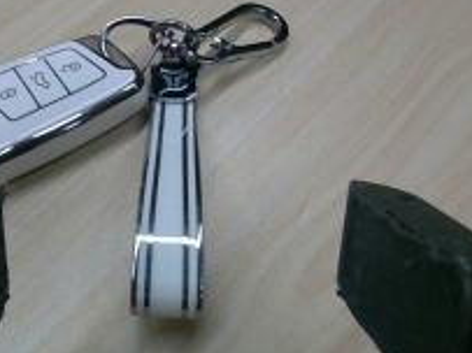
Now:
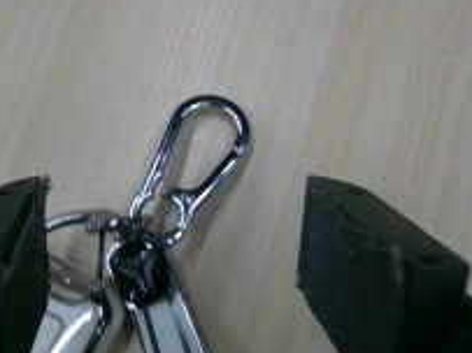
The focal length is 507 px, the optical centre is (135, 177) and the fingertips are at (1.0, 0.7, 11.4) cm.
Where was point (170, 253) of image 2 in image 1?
[198, 82]
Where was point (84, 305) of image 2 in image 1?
[128, 72]
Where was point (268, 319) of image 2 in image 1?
[249, 150]
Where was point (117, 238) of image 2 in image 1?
[165, 55]
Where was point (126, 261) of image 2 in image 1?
[165, 70]
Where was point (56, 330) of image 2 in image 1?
[97, 77]
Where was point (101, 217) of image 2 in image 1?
[163, 34]
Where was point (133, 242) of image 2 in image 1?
[175, 63]
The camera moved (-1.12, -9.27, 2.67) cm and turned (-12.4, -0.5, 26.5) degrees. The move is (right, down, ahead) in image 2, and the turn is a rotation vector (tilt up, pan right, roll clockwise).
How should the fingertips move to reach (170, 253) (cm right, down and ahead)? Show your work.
Match in image 1: (198, 82)
Lens distortion: small
Corrected for the turn = (198, 82) rotated by (12.4, 0.5, -26.5) degrees = (128, -56)
Shift in y = -56 - 253 = -309 px
Pixels from centre = -56 - 177 = -233 px
Depth = (focal length * move down - pixels from centre * move ahead) / shift = (507 * (-9.27) - (-233) * 2.67) / (-309) = (-4699.89 - (-622.11)) / (-309) = -4077.78 / (-309) = 13.2 cm
Right of the camera = (x - centre x) * depth / focal length = (170 - 135) * 13.2 / 507 = 0.9 cm
Down from the camera = (y - centre y) * depth / focal length = (253 - 177) * 13.2 / 507 = 2.0 cm
From the fingertips = (right, down, depth) - fingertips = (0.9, 2.0, 13.2) - (1.0, 0.7, 11.4) = (-0.1, 1.3, 1.8) cm
Between the fingers? maybe
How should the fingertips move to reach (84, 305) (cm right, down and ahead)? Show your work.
Match in image 1: (128, 72)
Lens distortion: small
Corrected for the turn = (128, 72) rotated by (12.4, 0.5, -26.5) degrees = (56, -31)
Shift in y = -31 - 305 = -336 px
Pixels from centre = -31 - 177 = -208 px
Depth = (focal length * move down - pixels from centre * move ahead) / shift = (507 * (-9.27) - (-208) * 2.67) / (-336) = (-4699.89 - (-555.36)) / (-336) = -4144.53 / (-336) = 12.3 cm
Right of the camera = (x - centre x) * depth / focal length = (84 - 135) * 12.3 / 507 = -1.2 cm
Down from the camera = (y - centre y) * depth / focal length = (305 - 177) * 12.3 / 507 = 3.1 cm
From the fingertips = (right, down, depth) - fingertips = (-1.2, 3.1, 12.3) - (1.0, 0.7, 11.4) = (-2.2, 2.4, 0.9) cm
Between the fingers? no
